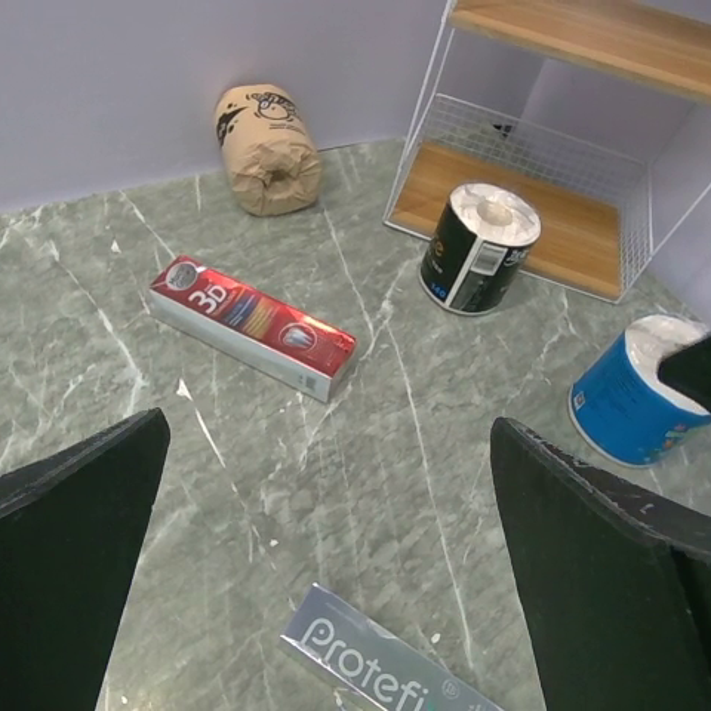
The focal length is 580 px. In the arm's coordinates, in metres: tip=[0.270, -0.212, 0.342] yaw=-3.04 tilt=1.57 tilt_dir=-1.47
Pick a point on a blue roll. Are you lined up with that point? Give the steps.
Blue roll: pixel (628, 415)
Where the gripper would land, going straight down: (251, 680)
Gap right in the image: about 0.303 m
Gap up in the image: about 0.209 m
Image right, in the arm's axes = (cos(yaw), sin(yaw)) = (cos(-3.04), sin(-3.04)) = (-0.995, -0.101)
Image up, in the arm's axes = (-sin(yaw), cos(yaw)) = (0.101, -0.995)
Move = gap right * image right + gap up * image up = 0.303 * (-0.995, -0.101) + 0.209 * (0.101, -0.995) = (-0.280, -0.239) m
Goal = tip + move = (0.270, -0.212) + (-0.280, -0.239) = (-0.010, -0.451) m
Distance to move = sqrt((-0.280)^2 + (-0.239)^2) = 0.368 m
Lined up (within 0.02 m)? 0.368 >= 0.02, so no
